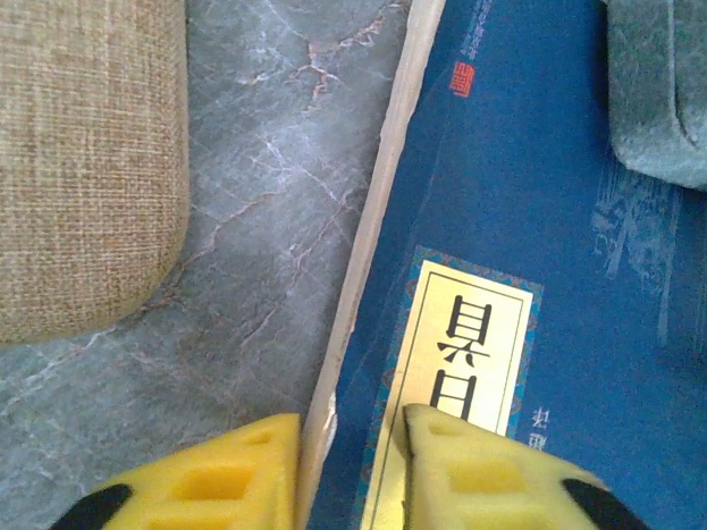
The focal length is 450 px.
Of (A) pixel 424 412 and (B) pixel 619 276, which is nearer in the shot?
(A) pixel 424 412

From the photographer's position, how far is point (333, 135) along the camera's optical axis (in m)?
0.105

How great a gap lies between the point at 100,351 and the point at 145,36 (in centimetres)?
5.9

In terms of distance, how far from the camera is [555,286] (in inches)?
4.23

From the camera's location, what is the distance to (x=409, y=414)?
8.6cm

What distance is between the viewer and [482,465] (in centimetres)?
7.0

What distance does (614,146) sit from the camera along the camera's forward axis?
109 mm

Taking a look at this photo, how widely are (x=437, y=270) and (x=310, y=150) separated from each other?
1.58 inches

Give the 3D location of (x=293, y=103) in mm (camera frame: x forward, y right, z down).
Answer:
(103, -14, -37)

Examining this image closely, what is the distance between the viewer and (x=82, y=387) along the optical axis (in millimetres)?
87

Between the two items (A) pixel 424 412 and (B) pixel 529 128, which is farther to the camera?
(B) pixel 529 128

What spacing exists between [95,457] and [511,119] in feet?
0.384

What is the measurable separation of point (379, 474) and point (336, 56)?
0.096 meters

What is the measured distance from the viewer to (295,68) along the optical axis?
103 millimetres

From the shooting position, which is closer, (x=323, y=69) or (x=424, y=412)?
(x=424, y=412)

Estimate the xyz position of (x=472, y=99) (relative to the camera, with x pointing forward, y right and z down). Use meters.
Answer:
(0.105, 0.028, -0.039)

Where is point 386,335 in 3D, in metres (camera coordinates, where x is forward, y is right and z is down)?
(0.097, 0.007, 0.015)

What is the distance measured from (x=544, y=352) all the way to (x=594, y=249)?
29mm

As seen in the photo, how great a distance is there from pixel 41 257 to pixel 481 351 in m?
0.085

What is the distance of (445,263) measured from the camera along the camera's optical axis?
0.101 meters

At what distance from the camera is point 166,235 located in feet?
0.230
